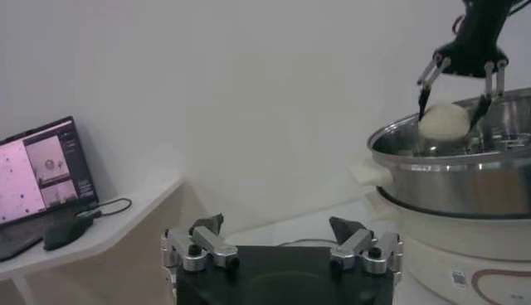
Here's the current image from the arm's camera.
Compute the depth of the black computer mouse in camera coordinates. 49.5 cm
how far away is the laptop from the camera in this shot 77.2 cm
